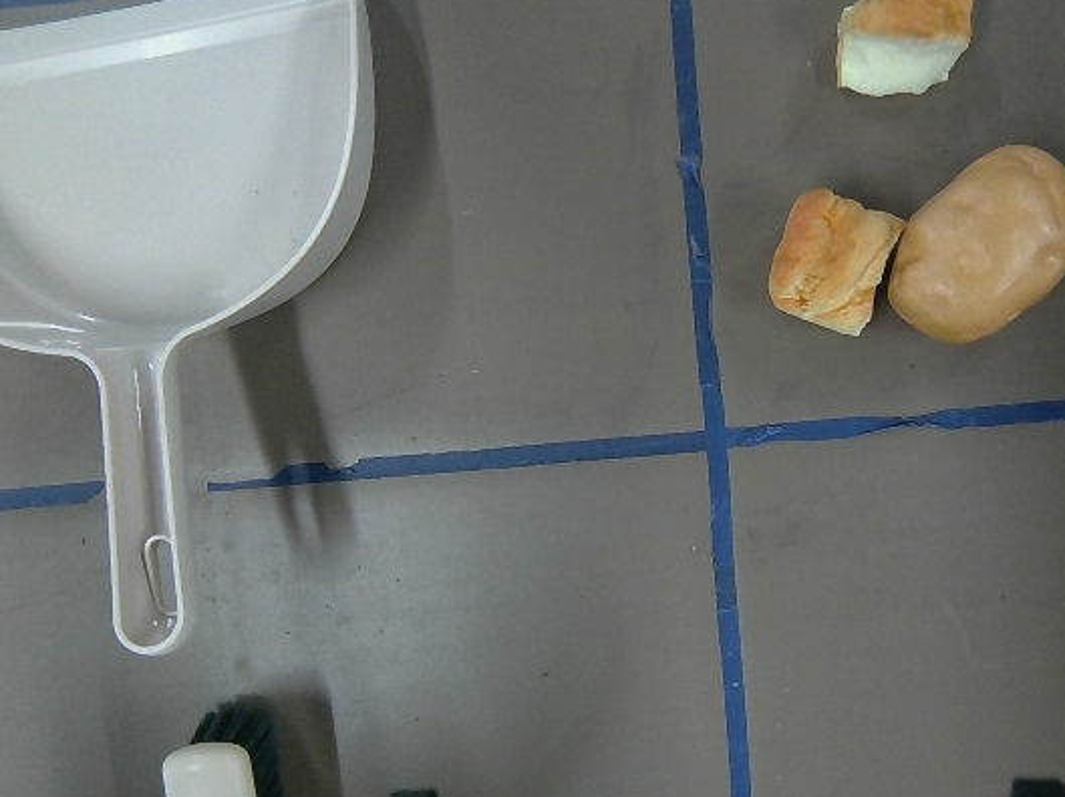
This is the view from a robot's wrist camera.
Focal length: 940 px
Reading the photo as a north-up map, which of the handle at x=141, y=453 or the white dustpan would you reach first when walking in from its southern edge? the handle
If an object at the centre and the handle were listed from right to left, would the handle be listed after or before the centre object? after
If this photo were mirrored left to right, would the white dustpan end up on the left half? no
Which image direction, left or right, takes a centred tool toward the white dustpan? left
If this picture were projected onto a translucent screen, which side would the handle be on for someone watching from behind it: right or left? right
